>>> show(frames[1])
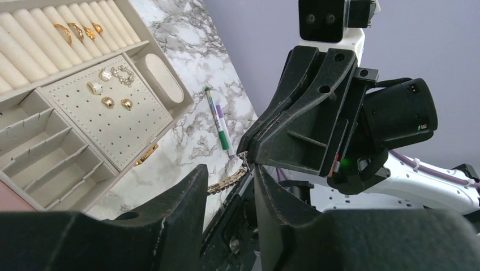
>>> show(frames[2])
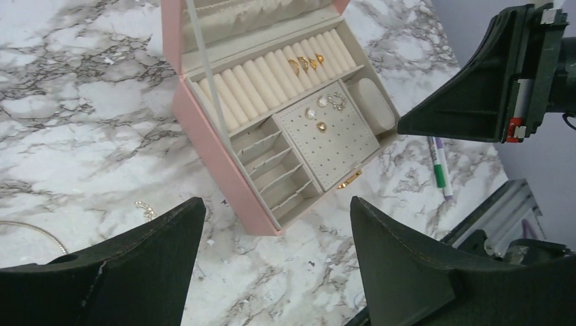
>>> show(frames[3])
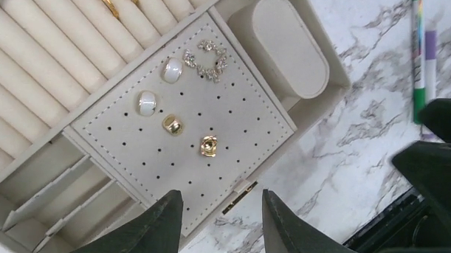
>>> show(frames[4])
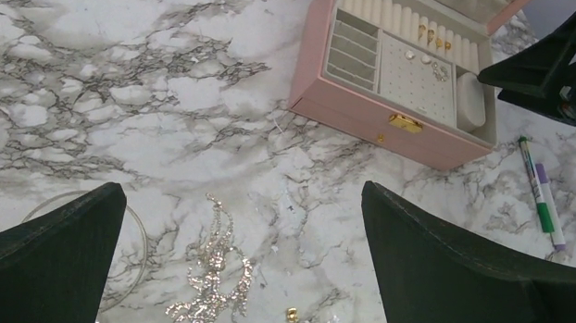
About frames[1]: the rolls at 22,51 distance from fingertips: 8.2in
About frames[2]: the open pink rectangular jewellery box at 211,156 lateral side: left
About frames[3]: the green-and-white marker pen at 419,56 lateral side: right
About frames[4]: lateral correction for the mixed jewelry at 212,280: left
